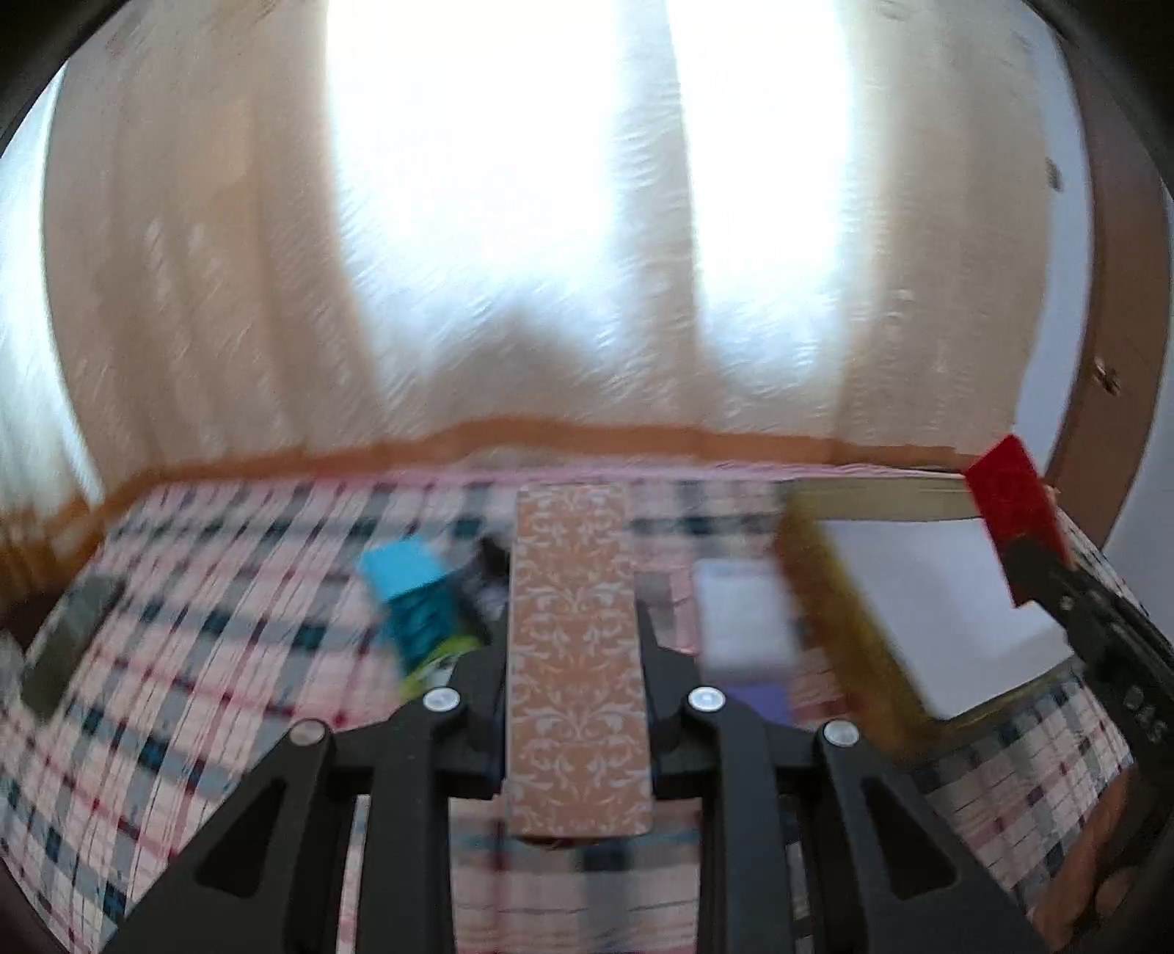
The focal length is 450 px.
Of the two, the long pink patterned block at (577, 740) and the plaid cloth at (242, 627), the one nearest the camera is the long pink patterned block.
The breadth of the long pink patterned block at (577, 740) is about 2.5 centimeters.
